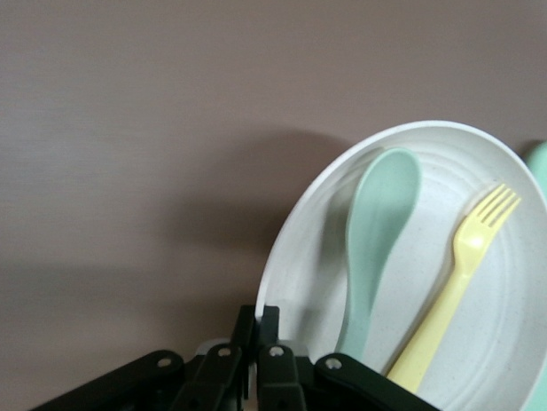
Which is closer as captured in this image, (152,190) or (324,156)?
(152,190)

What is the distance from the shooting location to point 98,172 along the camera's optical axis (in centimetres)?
20.3

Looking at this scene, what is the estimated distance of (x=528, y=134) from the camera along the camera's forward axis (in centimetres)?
28.8

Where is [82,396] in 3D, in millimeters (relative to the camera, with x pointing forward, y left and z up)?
(93, 52, -52)

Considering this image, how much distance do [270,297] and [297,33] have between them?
0.572 ft

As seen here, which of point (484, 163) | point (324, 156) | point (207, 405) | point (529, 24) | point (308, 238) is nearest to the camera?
point (207, 405)

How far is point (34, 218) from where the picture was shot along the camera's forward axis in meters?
0.194

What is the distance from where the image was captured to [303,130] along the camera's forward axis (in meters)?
0.235

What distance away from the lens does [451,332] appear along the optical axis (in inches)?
8.75

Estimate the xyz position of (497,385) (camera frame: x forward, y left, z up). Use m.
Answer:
(0.214, -0.144, -0.115)

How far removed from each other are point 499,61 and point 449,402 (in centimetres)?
26.2

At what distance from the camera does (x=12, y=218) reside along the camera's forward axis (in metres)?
0.192

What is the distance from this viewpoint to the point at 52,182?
0.197m

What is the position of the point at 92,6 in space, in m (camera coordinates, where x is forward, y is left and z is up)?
(0.200, 0.104, 0.114)

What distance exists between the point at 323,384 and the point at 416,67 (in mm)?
238

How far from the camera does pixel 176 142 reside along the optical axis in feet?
0.702

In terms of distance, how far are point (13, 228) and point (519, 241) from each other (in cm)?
30.7

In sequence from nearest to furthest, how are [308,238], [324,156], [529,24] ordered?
[308,238], [324,156], [529,24]

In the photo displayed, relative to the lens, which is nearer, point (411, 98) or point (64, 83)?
point (64, 83)

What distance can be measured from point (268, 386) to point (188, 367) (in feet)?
0.117

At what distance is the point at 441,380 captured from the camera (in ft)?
0.711

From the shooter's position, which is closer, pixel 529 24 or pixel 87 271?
pixel 87 271

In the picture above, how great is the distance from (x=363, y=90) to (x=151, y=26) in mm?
146
